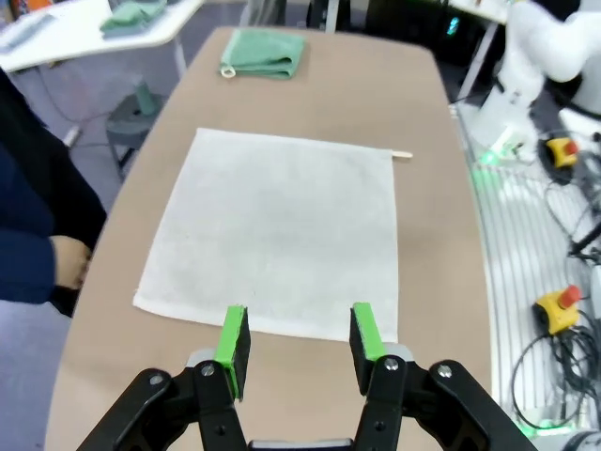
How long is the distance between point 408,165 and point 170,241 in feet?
1.353

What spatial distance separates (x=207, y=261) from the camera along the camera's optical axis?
1.517 ft

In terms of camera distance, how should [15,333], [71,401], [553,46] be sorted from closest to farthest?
1. [71,401]
2. [553,46]
3. [15,333]

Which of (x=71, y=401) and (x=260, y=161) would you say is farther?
(x=260, y=161)

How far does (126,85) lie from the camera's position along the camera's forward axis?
6.791 ft

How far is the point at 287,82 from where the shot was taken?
0.677m

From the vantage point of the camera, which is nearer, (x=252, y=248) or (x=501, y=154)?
(x=252, y=248)

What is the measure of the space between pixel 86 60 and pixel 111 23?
7.145ft

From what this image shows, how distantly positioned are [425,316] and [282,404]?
0.222 metres

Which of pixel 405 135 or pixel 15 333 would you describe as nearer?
pixel 405 135

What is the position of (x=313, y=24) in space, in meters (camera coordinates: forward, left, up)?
(1.904, -0.091, 1.324)

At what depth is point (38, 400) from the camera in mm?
1048

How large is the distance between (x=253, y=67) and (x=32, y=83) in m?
2.946

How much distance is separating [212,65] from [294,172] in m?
0.383

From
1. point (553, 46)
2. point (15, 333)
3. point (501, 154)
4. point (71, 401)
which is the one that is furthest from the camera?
point (15, 333)

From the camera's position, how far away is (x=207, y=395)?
0.301 ft

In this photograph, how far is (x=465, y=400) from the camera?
0.275 ft

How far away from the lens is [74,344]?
387mm

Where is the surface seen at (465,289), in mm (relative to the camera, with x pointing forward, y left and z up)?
(455, -244, -85)

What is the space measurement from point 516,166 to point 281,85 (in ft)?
2.121

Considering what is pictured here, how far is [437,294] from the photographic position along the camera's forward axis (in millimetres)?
450

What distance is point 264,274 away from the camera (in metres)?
0.456

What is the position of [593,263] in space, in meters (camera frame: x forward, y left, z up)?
(0.632, -0.750, -0.080)
